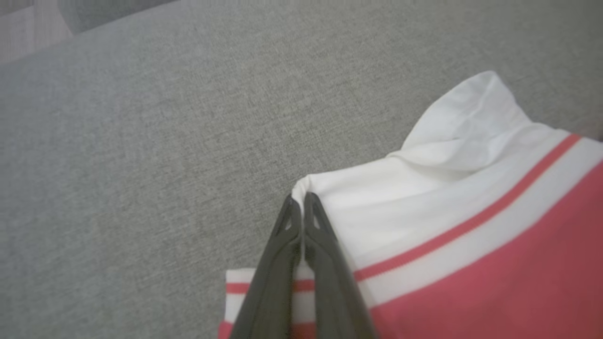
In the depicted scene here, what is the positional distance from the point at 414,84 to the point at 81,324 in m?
0.183

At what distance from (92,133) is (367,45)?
152 millimetres

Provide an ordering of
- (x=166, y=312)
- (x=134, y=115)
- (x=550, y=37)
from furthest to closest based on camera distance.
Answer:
(x=550, y=37) > (x=134, y=115) > (x=166, y=312)

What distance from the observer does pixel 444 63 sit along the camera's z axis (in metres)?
0.124

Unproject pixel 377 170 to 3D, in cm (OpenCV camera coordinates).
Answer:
(3.3, -0.4, 10.0)

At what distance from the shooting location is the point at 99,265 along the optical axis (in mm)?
91

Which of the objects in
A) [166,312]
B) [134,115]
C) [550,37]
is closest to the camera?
[166,312]

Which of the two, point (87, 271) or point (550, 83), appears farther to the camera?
point (550, 83)

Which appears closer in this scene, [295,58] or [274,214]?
[274,214]

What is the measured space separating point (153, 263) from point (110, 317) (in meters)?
0.025

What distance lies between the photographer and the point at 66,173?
103 millimetres

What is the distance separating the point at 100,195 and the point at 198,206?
0.149 ft

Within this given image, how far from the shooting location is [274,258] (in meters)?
0.071

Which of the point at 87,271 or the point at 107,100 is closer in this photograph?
the point at 87,271

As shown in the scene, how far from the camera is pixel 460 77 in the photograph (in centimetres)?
12.1

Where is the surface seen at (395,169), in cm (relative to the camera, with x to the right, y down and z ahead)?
(4.1, -0.5, 9.9)

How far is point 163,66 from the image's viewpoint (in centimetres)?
12.4

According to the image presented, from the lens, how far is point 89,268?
0.296 feet

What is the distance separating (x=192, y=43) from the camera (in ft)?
0.429

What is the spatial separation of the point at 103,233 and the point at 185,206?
0.036 metres

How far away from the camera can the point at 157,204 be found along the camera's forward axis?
9.8 centimetres

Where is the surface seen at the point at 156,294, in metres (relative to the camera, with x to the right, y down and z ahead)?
(-0.057, 0.045, 0.088)
